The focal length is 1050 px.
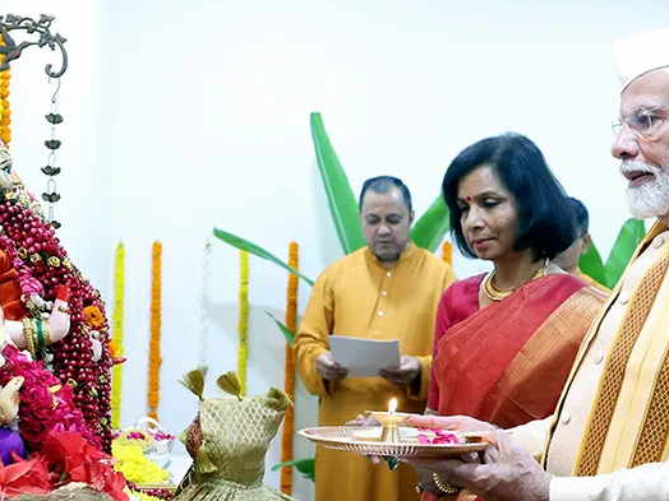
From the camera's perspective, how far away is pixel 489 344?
270cm

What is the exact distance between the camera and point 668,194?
1.81 meters

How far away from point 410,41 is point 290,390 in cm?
196

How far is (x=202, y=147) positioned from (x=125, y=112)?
1.35ft

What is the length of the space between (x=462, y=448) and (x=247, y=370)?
4.03 metres

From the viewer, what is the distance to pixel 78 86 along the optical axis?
4.31m

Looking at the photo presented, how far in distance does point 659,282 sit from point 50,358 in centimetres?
117

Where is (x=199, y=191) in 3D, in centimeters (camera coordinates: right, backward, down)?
(-68, -561, -29)

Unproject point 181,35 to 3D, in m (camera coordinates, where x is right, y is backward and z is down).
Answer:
(-0.76, -5.62, -1.09)

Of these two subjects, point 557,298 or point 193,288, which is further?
point 193,288

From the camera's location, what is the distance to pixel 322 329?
186 inches

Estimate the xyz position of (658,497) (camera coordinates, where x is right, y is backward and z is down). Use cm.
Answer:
(47, -147, 36)

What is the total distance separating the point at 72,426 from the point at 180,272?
150 inches

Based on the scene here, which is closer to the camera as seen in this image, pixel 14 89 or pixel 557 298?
pixel 557 298

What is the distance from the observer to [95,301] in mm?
2286

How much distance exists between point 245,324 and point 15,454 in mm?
3850

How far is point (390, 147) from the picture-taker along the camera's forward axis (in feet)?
18.6

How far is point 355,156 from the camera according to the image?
5.63 metres

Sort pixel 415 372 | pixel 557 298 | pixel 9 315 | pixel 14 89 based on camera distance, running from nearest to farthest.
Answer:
1. pixel 9 315
2. pixel 557 298
3. pixel 14 89
4. pixel 415 372

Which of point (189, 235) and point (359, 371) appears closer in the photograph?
point (359, 371)

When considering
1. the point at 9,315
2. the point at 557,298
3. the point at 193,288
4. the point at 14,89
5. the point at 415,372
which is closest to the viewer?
the point at 9,315

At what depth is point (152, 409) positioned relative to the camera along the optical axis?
548cm

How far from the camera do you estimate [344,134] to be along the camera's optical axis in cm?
564
